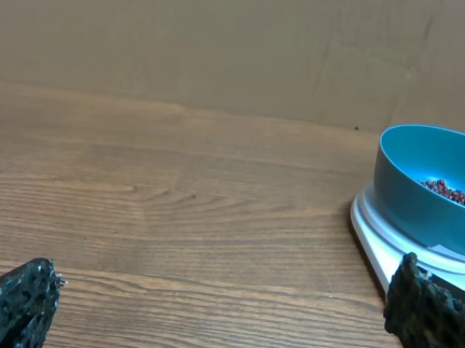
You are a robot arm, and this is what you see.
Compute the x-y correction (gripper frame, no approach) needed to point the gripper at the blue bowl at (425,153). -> 22.9 cm right and 10.5 cm down
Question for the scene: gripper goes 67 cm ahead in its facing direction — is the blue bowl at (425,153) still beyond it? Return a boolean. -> False
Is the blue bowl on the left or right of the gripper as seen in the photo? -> Right
